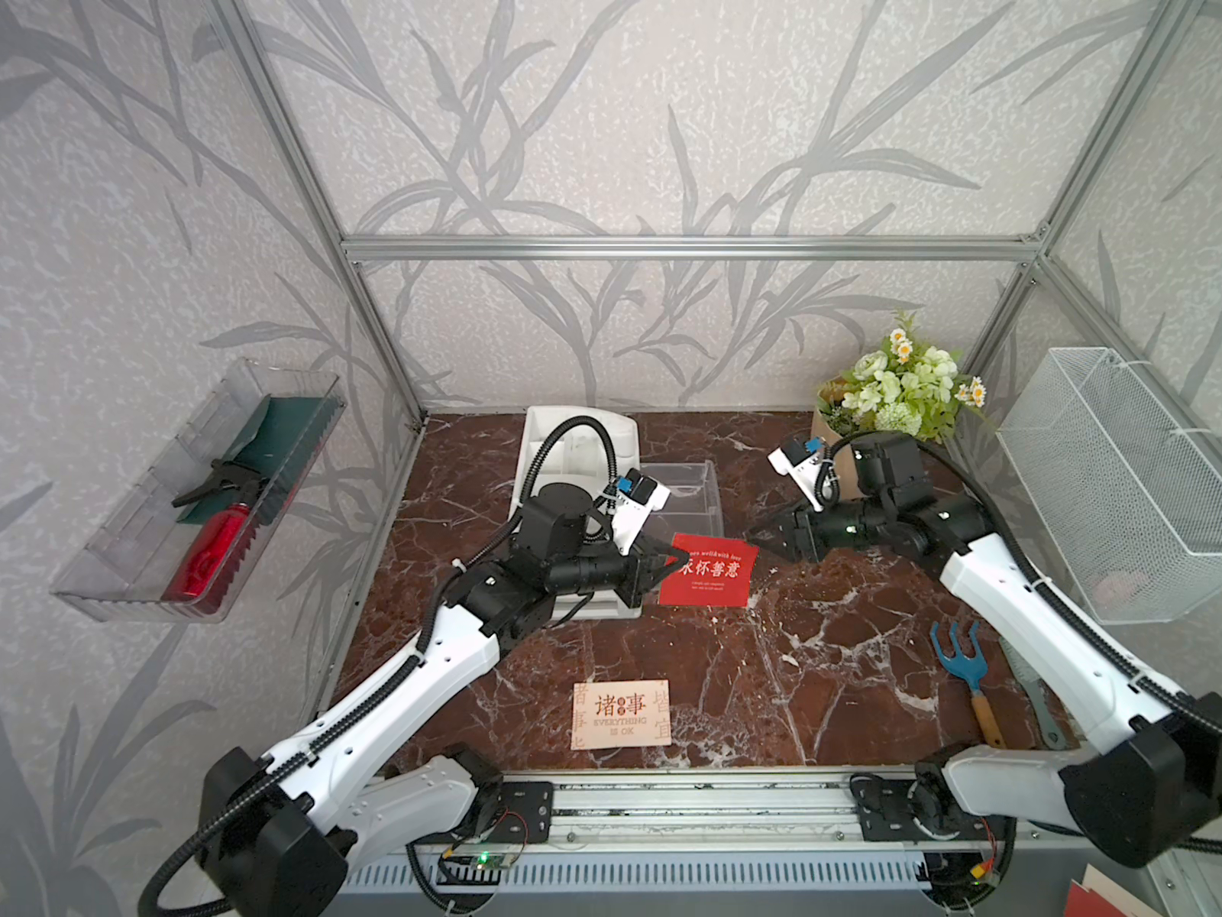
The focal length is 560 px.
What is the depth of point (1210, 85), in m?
0.694
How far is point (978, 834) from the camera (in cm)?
73.1
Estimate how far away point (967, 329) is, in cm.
111.9
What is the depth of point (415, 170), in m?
0.881
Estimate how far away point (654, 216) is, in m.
0.944
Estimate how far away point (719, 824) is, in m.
0.744
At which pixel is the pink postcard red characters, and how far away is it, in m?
(606, 714), 0.836 m
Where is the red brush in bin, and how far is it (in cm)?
(211, 565), 59.0 cm
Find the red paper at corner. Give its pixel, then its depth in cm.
(1081, 902), 68.6 cm
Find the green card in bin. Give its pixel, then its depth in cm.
(292, 437), 69.4 cm
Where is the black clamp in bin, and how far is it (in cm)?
(246, 481), 67.2 cm
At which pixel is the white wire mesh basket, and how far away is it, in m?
(1162, 539), 0.616 m
